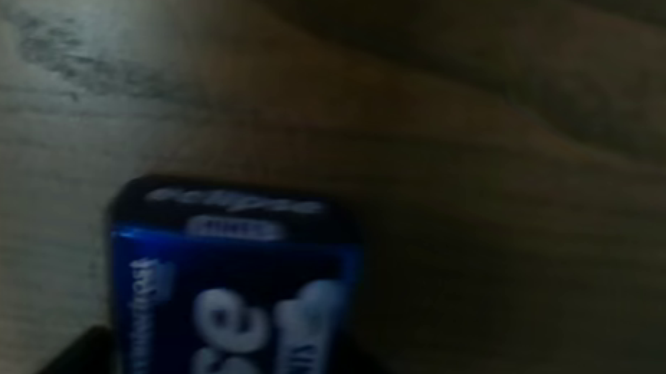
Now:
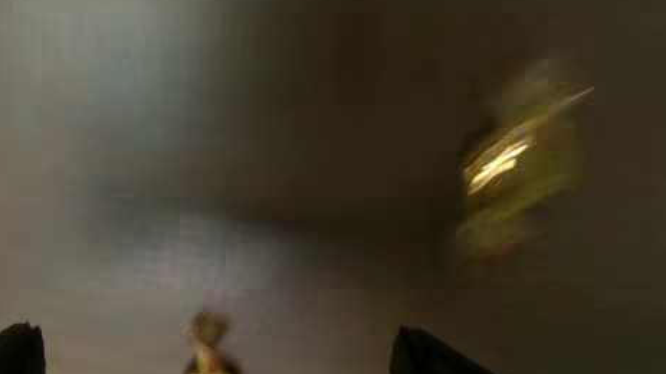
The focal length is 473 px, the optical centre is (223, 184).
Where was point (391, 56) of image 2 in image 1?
out of view
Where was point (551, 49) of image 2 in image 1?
out of view
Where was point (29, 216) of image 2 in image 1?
out of view
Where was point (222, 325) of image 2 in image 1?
out of view
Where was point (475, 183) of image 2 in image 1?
out of view
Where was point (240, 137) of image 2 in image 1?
out of view
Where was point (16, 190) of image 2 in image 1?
out of view
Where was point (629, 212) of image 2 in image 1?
out of view
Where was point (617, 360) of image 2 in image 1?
out of view
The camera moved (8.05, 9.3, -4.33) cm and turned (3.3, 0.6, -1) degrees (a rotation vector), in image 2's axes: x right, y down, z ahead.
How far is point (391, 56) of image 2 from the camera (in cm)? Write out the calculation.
In image 1: out of view, so can't triangulate
Depth by eye ≈ 13.9 cm
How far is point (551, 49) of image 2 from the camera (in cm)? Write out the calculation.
In image 1: out of view, so can't triangulate
Depth by eye ≈ 13.6 cm
